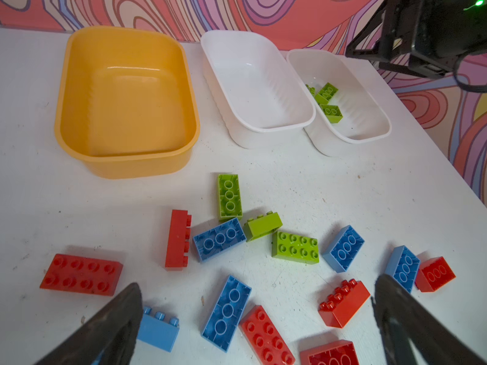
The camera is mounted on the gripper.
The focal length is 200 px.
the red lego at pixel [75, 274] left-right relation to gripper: left
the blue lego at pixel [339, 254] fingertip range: 27 centimetres
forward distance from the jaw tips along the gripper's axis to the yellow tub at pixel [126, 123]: 27 centimetres
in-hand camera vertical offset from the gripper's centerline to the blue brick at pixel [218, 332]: 15 centimetres down
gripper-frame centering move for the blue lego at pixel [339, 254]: 15 centimetres right, 14 centimetres down
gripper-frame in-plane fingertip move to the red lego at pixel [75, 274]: 17 centimetres left, 9 centimetres down
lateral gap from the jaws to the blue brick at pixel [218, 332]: 2 centimetres left
